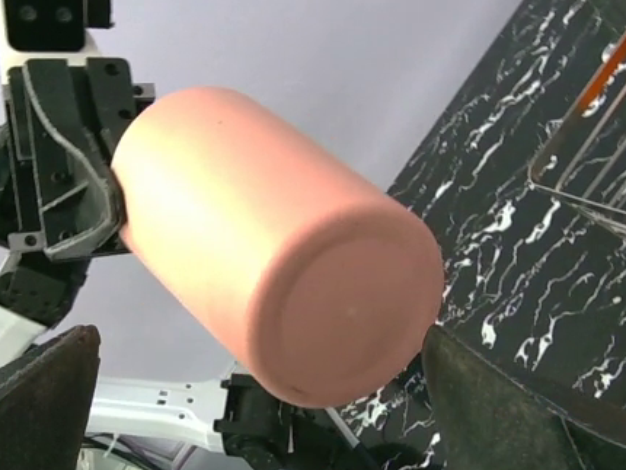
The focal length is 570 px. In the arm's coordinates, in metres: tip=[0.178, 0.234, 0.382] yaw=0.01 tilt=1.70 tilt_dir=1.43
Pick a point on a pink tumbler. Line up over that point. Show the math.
Pink tumbler: at (310, 274)
Where the gripper would land: (267, 341)
Offset right in the picture ≈ 0.019 m
Offset up in the picture ≈ 0.009 m
Picture right, in the arm's axes = (cos(yaw), sin(yaw)) = (cos(0.01), sin(0.01)) = (1.000, 0.010)
Picture up, in the arm's axes = (-sin(yaw), cos(yaw)) = (-0.010, 1.000)
Move = offset right · picture right + offset up · picture up = 0.019 · (1.000, 0.010) + 0.009 · (-0.010, 1.000) = (0.019, 0.009) m
Target = tip + move = (0.178, 0.234) + (0.019, 0.009) = (0.197, 0.243) m
Distance to move = √(0.019² + 0.009²) = 0.021 m
Lined up before moving (within 0.02 m)? 0.021 ≥ 0.02, so no
